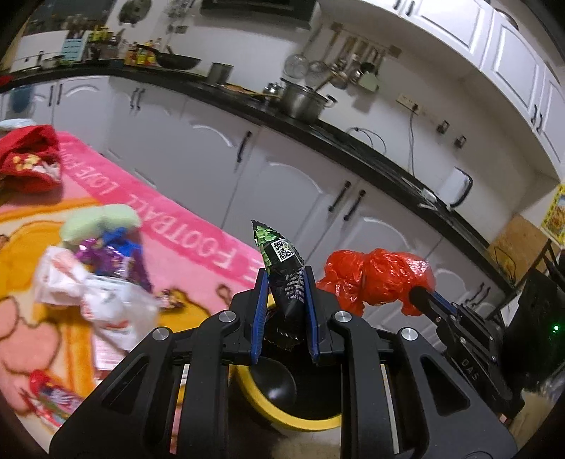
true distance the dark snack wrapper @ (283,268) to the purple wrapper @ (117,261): 8.4 inches.
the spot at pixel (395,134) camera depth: 40.3 inches.
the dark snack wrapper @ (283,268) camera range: 4.4 inches.
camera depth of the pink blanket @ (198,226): 14.6 inches.
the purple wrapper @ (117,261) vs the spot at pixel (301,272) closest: The spot at pixel (301,272).
